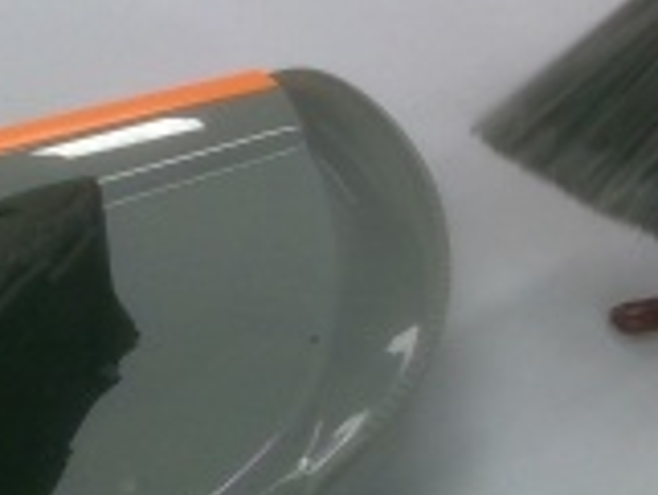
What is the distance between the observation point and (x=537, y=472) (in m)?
0.186

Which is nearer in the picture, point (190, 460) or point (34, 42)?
point (190, 460)

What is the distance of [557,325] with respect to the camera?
0.215 meters

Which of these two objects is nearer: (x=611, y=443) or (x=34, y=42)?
(x=611, y=443)

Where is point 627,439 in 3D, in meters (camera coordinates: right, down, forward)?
(0.065, 0.042, 0.192)

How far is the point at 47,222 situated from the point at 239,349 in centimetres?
12.6

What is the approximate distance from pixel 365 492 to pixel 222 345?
0.046m

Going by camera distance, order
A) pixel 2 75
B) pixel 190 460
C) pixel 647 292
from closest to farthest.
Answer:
pixel 190 460, pixel 647 292, pixel 2 75

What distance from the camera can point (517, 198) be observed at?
246 mm

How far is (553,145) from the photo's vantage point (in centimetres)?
17.4

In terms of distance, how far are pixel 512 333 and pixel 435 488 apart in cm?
4.6

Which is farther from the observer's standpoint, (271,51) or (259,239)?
(271,51)

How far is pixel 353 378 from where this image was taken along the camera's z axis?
19.9 cm

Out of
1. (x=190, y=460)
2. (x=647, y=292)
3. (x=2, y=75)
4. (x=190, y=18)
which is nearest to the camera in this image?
(x=190, y=460)

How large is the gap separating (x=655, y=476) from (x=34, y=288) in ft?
0.501

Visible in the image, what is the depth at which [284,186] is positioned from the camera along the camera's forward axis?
0.241 m

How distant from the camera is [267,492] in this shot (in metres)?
0.179

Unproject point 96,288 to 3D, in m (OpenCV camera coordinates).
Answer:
(-0.021, 0.004, 0.084)

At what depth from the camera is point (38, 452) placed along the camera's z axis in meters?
0.079

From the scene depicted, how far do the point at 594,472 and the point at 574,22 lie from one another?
0.626 ft

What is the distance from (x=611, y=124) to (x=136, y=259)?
115 millimetres

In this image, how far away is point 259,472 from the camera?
182 mm

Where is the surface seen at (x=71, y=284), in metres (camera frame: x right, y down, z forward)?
(-0.022, 0.003, 0.080)
